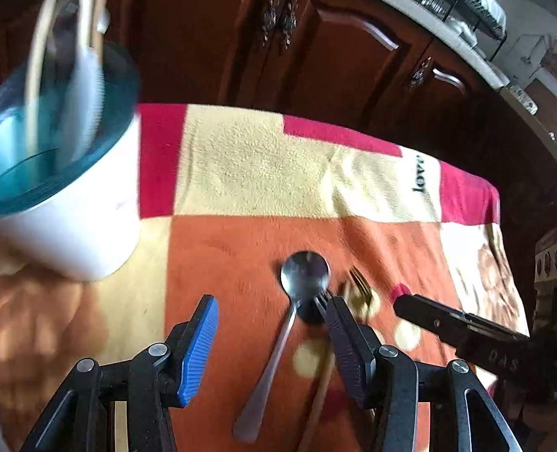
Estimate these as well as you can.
Given 54 centimetres, is the spot at (212, 147) nearer the camera than that? Reply YES or NO.
YES
Given 10 centimetres, is the spot at (272, 400) nearer the camera than that? Reply YES or NO.
NO
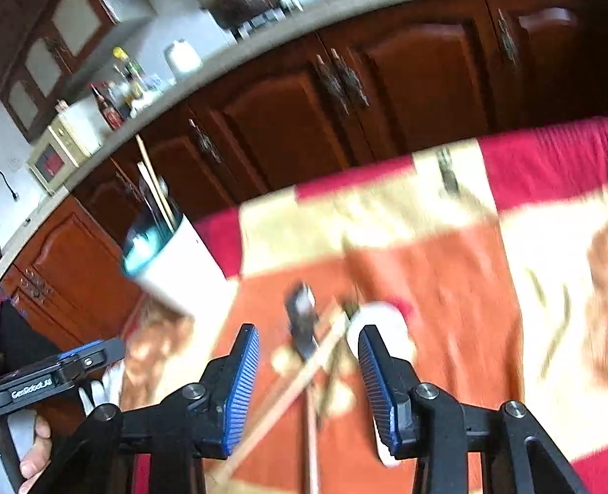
Given 210 centimetres, is the spot at (137, 301) nearer the camera than that? Reply YES or NO.
YES
Given 60 centimetres, is the spot at (546, 139) nearer the camera than that? Reply YES or NO.
YES
